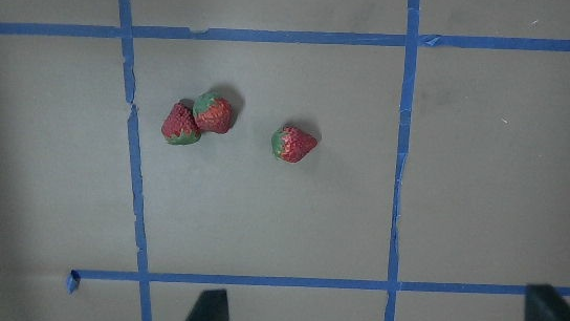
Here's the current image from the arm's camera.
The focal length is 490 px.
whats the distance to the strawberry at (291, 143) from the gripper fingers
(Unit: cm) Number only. 25.7
